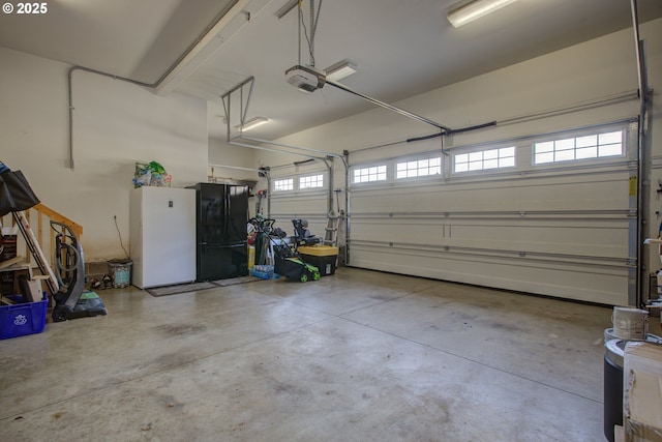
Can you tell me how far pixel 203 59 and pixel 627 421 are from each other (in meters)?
5.26

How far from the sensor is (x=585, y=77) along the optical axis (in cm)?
419

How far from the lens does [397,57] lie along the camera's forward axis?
15.1 ft

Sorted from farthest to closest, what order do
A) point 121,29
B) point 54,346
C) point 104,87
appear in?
point 104,87 > point 121,29 > point 54,346

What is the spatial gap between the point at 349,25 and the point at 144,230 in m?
4.29

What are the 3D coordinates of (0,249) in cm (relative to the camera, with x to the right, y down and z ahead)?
(-361, 32, 326)

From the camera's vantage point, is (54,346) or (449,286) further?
(449,286)

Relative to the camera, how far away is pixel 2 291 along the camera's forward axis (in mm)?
3357

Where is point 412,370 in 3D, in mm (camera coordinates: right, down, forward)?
(646, 1185, 2369)

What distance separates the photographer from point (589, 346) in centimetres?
281

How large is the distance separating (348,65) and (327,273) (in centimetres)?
385

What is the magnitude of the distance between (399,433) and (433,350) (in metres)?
1.19

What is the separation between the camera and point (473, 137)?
5273mm

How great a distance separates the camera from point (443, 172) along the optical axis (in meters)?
5.68

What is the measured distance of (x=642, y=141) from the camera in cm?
377

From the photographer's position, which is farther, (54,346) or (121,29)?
(121,29)

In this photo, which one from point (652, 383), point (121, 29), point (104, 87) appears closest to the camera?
point (652, 383)

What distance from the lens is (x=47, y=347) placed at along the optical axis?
2.73m

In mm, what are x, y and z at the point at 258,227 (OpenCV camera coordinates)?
(-1517, 129, 6195)

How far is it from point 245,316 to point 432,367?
222 cm

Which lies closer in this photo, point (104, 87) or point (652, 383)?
point (652, 383)

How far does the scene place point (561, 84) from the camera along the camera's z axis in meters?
4.39

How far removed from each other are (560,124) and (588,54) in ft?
3.17
